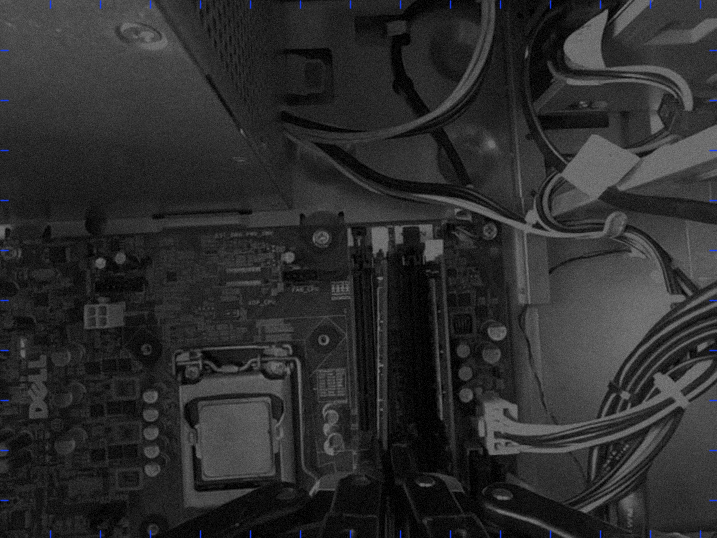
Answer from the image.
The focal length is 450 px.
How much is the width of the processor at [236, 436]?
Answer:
About 3.2 centimetres, judging by the image.
